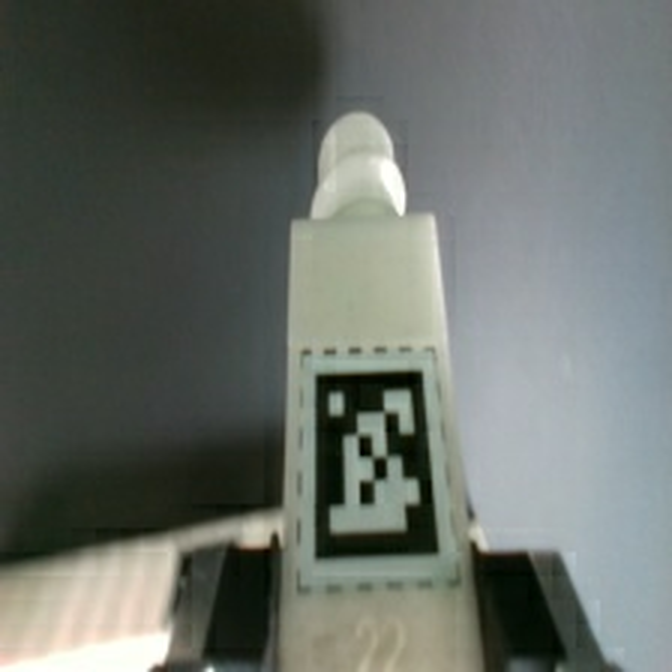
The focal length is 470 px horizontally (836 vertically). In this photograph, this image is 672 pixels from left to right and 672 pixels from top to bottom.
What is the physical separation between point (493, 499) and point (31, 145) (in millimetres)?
175

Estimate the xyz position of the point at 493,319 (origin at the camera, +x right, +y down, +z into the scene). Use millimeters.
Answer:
(55, -2, 171)

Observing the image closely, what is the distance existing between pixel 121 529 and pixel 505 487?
0.147 m

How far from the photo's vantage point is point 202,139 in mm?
144

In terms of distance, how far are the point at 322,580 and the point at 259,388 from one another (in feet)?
0.315

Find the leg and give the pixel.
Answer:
(367, 376)

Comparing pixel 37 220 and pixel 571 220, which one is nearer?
pixel 37 220

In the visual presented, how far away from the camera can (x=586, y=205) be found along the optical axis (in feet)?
0.541

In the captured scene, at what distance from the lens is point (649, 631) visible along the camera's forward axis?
0.217m

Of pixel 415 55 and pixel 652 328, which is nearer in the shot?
pixel 415 55

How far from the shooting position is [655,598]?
0.212m

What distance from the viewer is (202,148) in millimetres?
145

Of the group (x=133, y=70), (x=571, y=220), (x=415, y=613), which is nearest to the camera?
(x=415, y=613)

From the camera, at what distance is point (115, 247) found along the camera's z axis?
149mm

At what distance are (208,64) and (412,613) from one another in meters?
0.108

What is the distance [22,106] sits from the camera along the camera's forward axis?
137 millimetres

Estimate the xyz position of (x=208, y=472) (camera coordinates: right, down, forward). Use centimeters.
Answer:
(-4.8, 2.9, 17.1)

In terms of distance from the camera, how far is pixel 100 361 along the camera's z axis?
158 millimetres
